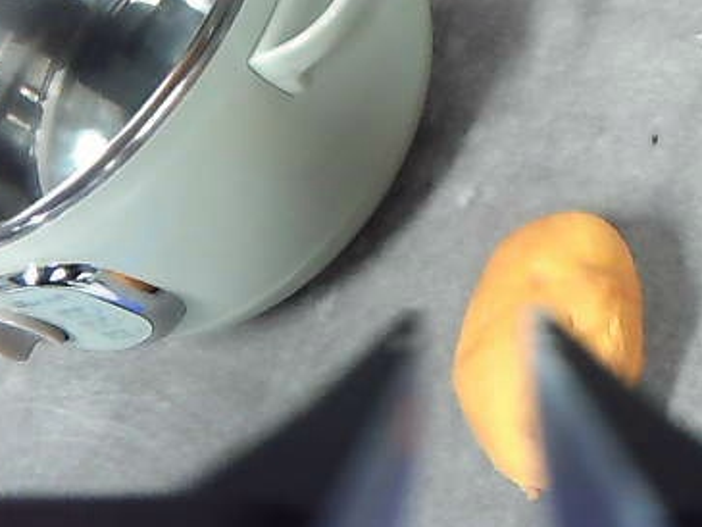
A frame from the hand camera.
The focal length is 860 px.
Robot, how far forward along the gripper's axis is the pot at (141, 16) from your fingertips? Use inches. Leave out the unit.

12.5

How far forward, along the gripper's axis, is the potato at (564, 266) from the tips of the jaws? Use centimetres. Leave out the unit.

14.5

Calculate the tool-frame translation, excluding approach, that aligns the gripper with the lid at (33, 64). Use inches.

left 9.0, down 1.7

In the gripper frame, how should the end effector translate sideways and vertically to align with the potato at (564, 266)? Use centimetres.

right 2.9, down 6.6

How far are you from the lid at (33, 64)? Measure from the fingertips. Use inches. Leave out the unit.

15.6

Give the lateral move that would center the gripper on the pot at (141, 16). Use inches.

left 6.6

